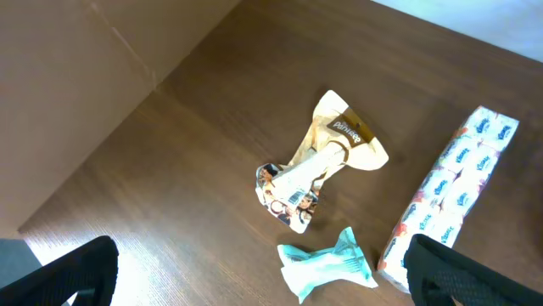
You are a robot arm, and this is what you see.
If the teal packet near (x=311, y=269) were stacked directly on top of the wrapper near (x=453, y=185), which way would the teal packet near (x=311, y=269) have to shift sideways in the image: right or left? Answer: Right
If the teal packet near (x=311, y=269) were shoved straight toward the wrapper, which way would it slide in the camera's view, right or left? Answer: Right
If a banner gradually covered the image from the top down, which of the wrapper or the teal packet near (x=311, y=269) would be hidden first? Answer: The wrapper
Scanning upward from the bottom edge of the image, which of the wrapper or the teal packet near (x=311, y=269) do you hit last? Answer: The wrapper
